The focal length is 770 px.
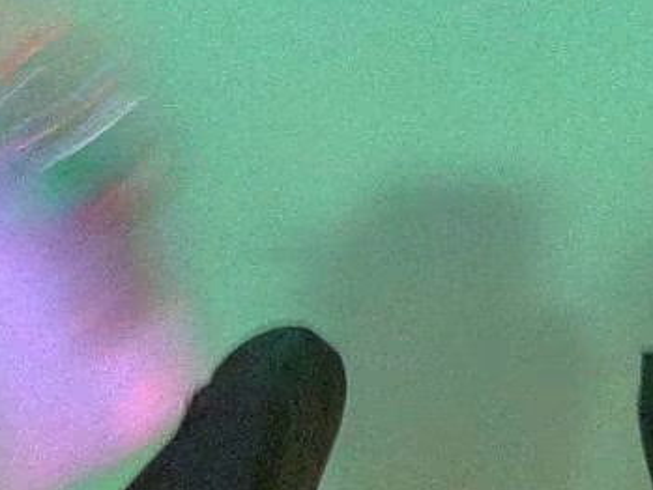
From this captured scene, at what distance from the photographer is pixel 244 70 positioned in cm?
18.2

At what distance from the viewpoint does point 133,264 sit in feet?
0.67

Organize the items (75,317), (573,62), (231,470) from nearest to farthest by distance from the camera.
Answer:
(231,470), (573,62), (75,317)

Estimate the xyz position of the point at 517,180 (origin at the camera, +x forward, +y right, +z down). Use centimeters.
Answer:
(18.9, 4.8, -1.6)

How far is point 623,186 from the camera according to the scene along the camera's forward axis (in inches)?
7.33

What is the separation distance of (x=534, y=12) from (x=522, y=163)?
3.5 cm

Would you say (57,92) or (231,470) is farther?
(57,92)

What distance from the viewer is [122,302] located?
210 mm

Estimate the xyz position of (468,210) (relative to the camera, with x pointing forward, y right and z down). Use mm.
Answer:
(193, 36, -9)

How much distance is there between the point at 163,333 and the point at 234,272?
2.8cm

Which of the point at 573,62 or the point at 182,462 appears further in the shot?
the point at 573,62

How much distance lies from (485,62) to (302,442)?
0.12 meters

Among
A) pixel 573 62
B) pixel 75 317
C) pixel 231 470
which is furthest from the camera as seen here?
pixel 75 317

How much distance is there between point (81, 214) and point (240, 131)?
0.148ft

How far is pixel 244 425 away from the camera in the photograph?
0.246 feet

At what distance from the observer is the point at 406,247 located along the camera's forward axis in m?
0.20

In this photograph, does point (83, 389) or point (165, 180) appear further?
point (83, 389)

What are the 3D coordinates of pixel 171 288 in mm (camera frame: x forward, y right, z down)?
(208, -40, 12)

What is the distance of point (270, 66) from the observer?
18.1cm

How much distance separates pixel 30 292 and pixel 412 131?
0.11m

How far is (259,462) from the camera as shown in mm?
69

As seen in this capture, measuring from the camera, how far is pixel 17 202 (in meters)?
0.20

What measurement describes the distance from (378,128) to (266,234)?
1.58 inches
